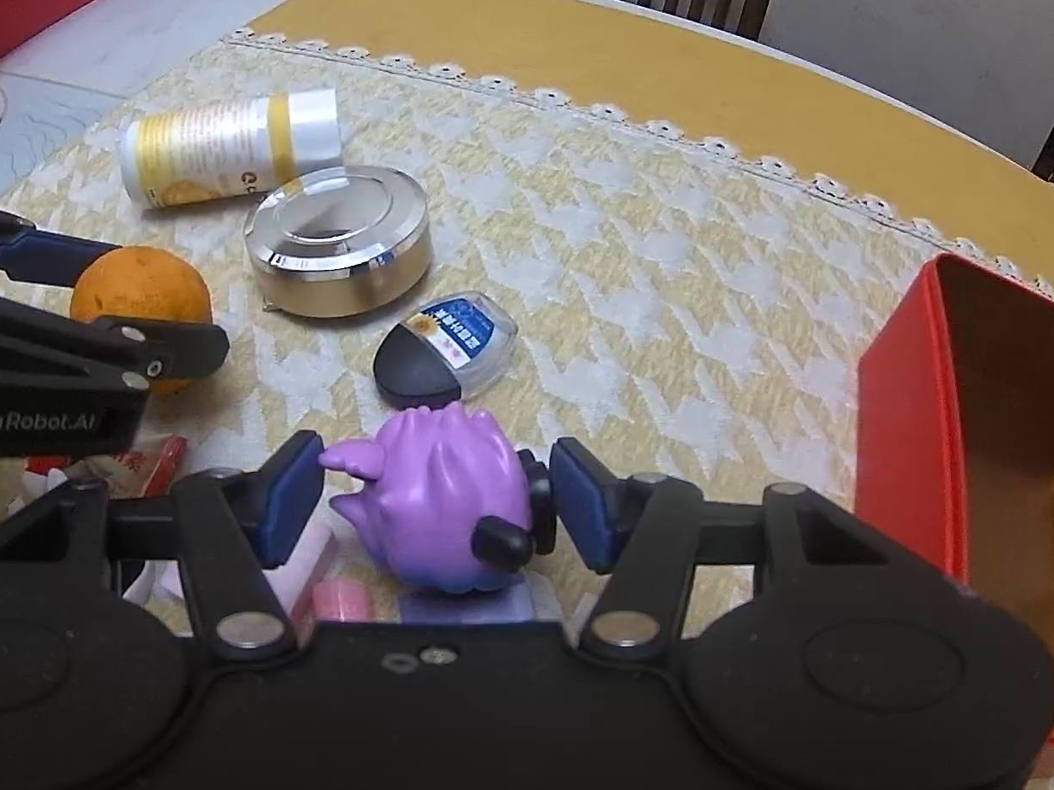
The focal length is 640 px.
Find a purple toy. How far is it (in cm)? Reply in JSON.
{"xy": [442, 515], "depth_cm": 12.7}
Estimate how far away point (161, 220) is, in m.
0.29
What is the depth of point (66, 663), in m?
0.04
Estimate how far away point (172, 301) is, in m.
0.19
